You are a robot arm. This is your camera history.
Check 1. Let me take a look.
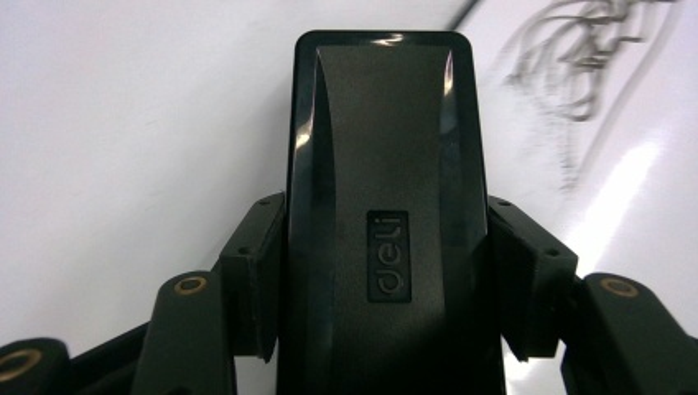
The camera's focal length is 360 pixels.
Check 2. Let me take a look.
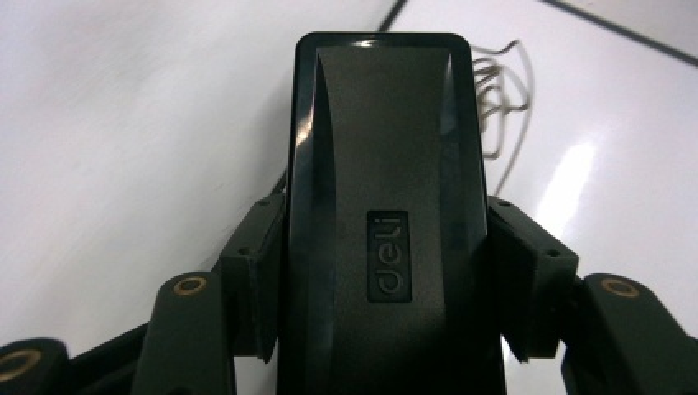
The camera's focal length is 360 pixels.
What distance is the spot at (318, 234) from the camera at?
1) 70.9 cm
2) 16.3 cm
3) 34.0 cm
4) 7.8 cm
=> 4
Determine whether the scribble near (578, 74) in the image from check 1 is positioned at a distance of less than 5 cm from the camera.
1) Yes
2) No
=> 2
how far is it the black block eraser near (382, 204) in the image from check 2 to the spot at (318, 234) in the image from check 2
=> 1.6 cm
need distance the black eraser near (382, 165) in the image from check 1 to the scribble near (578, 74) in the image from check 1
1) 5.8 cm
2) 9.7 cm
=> 2
